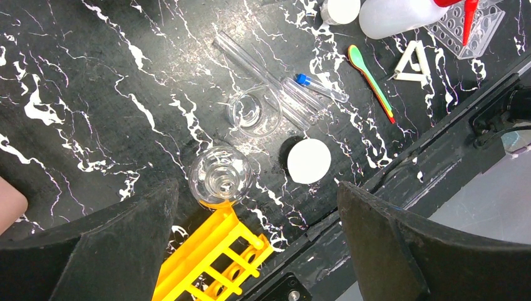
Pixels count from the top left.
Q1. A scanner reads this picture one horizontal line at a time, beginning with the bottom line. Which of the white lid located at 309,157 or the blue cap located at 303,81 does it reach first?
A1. the white lid

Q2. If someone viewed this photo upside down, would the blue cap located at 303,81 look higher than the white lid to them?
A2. no

